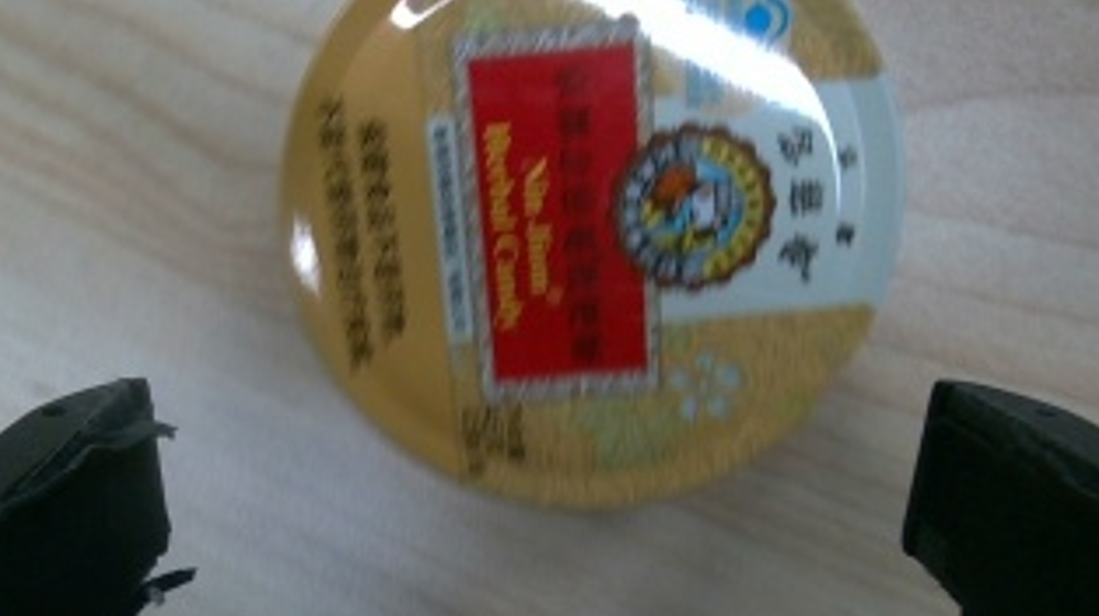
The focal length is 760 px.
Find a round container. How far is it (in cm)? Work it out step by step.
Pixel: (593, 159)
Endpoints: (285, 224), (897, 224)
Apparent span = 897 - 285 = 612 px
True span ~ 6.8 cm
Depth = focal length * true span / apparent span = 760 * 6.8 / 612 = 8.4 cm
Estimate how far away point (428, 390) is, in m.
0.089
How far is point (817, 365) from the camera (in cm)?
8.8
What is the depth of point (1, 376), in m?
0.115
